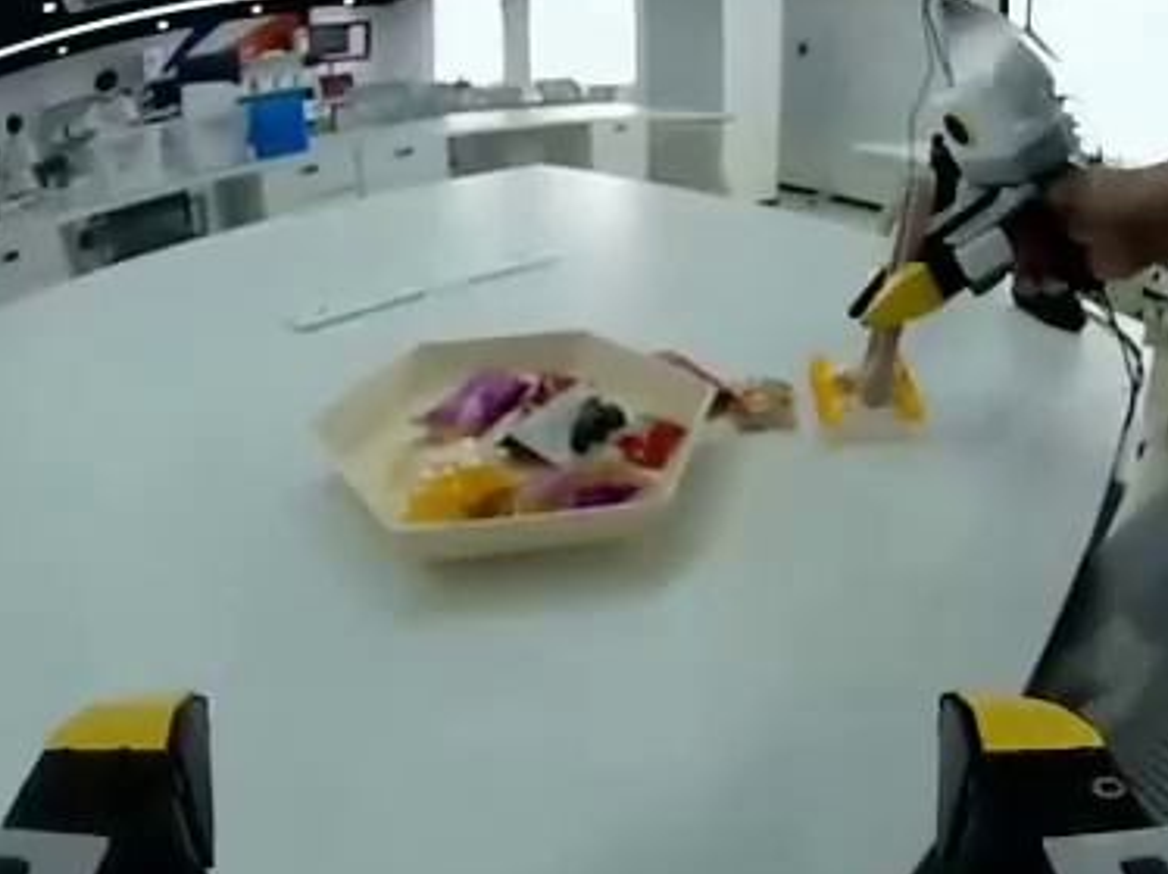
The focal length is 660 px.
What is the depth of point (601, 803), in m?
0.191
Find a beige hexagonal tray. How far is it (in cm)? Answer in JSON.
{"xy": [366, 429], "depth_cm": 37.4}
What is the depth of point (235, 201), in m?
2.401
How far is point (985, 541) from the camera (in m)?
0.292
